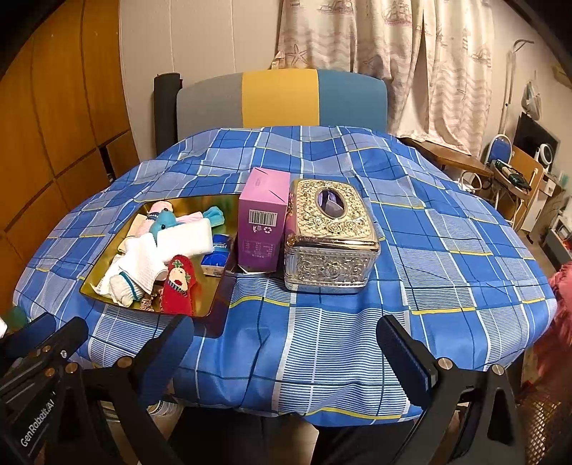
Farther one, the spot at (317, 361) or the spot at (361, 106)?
The spot at (361, 106).
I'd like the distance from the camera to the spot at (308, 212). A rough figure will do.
Approx. 283 millimeters.
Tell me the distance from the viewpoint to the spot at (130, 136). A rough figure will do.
Approx. 1126 millimeters.
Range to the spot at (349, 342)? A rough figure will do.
Approx. 251 millimeters.
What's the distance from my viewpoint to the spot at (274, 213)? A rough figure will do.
Approx. 262 millimeters.
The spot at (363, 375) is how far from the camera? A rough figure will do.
Approx. 214 millimeters.
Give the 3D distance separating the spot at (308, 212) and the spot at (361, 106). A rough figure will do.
Approx. 988 millimeters.
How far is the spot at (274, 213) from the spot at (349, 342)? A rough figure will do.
Approx. 186 millimeters.
